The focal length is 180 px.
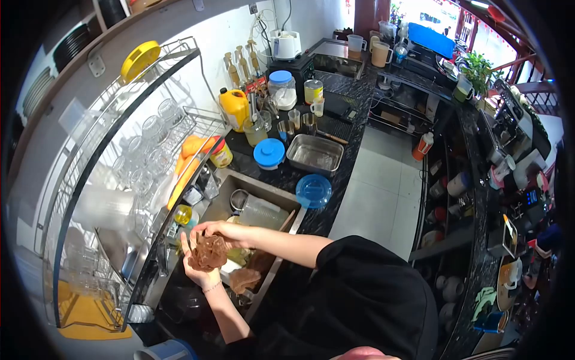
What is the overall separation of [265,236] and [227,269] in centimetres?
48.1

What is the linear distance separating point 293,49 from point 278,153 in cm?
61.5

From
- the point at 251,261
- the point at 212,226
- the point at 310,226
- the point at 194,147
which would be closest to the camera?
the point at 212,226

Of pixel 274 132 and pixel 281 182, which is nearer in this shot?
pixel 281 182

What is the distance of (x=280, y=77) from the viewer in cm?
81.0

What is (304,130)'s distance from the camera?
80.5cm

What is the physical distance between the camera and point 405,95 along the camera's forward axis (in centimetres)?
148.5

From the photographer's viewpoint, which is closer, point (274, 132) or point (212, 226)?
point (212, 226)

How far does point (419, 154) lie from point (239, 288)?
7.260 ft

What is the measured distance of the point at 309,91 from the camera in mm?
898

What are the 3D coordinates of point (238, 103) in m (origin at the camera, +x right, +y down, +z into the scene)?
(-0.229, -0.366, 0.756)

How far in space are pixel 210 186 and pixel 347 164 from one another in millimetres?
618

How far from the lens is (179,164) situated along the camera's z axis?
468mm

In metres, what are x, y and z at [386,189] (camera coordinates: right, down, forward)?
(0.957, 0.047, 1.606)

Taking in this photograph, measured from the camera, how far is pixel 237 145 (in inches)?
34.50

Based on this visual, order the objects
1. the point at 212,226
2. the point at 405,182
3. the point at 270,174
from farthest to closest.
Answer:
the point at 405,182
the point at 270,174
the point at 212,226

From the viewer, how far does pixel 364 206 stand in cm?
158.8

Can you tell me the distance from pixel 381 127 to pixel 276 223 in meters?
1.814

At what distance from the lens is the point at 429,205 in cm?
139.4

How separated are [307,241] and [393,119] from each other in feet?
6.037

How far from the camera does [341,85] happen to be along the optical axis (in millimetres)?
1058

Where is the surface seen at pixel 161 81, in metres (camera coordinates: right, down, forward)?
(-0.253, -0.205, 0.256)

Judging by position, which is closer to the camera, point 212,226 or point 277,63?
point 212,226
